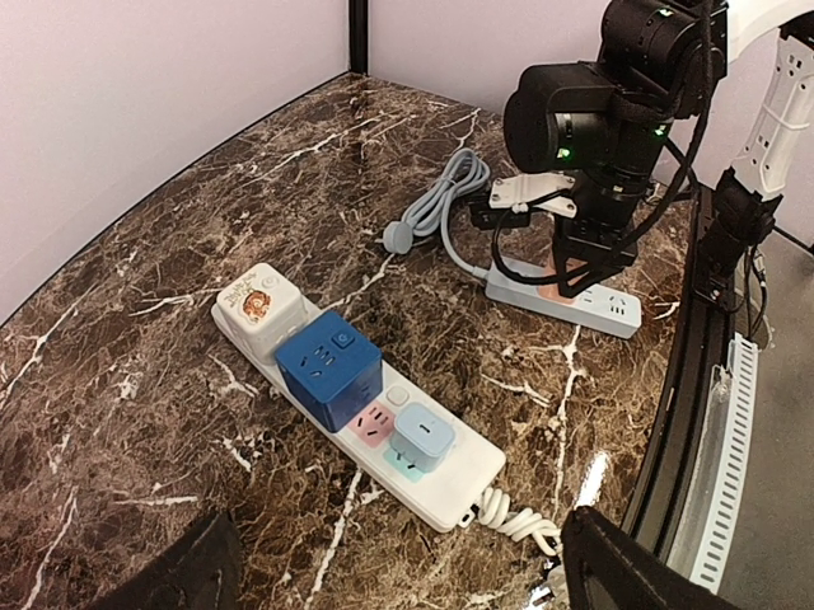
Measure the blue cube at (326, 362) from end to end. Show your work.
True size ≈ 7.6 cm
Edge pixels: (299, 332), (365, 404)
Size in the image = √((365 − 299)² + (404 − 332)²) = 98 px
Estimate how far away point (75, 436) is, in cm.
34.0
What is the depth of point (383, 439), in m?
0.33
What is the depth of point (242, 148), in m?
0.63
